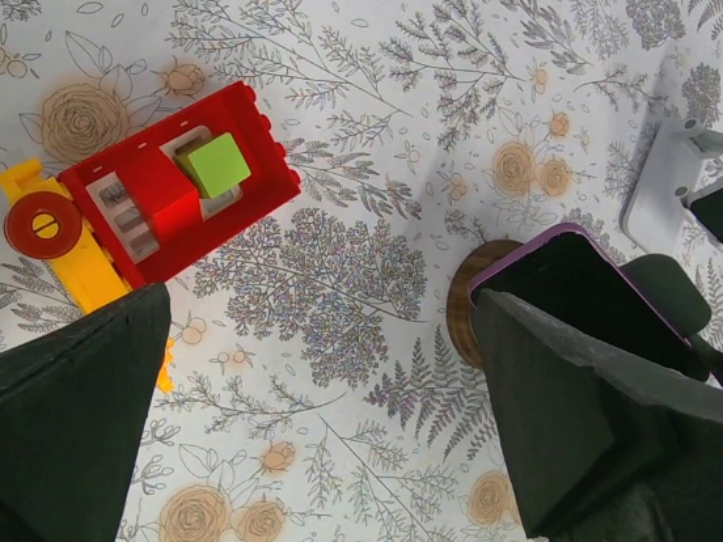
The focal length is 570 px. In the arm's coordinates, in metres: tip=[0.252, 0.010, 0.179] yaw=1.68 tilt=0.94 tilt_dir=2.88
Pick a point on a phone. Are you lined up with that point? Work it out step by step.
Phone: pixel (561, 274)
Spot straight below the gripper: (202, 267)
Error right in the picture ≈ 0.175 m
Error up in the picture ≈ -0.005 m
Picture right, in the arm's axes = (cos(yaw), sin(yaw)) = (cos(1.68), sin(1.68)) = (-0.109, 0.994)
Picture up, in the arm's axes = (-sin(yaw), cos(yaw)) = (-0.994, -0.109)
Move = error right × picture right + error up × picture up = 0.175 × (-0.109, 0.994) + (-0.005) × (-0.994, -0.109) = (-0.014, 0.174) m
New position = tip + move = (0.252, 0.010) + (-0.014, 0.174) = (0.238, 0.184) m
Length of the move = √((-0.014)² + 0.174²) = 0.175 m
Lined up (within 0.02 m)? 0.175 ≥ 0.02, so no
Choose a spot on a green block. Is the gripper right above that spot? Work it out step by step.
Green block: pixel (214, 165)
Spot straight below the gripper: (202, 267)
Error right in the picture ≈ 0.007 m
Error up in the picture ≈ 0.049 m
Picture right, in the arm's axes = (cos(yaw), sin(yaw)) = (cos(1.68), sin(1.68)) = (-0.109, 0.994)
Picture up, in the arm's axes = (-sin(yaw), cos(yaw)) = (-0.994, -0.109)
Move = error right × picture right + error up × picture up = 0.007 × (-0.109, 0.994) + 0.049 × (-0.994, -0.109) = (-0.049, 0.002) m
New position = tip + move = (0.252, 0.010) + (-0.049, 0.002) = (0.203, 0.012) m
Length of the move = √((-0.049)² + 0.002²) = 0.049 m
Lined up (within 0.02 m)? 0.049 ≥ 0.02, so no
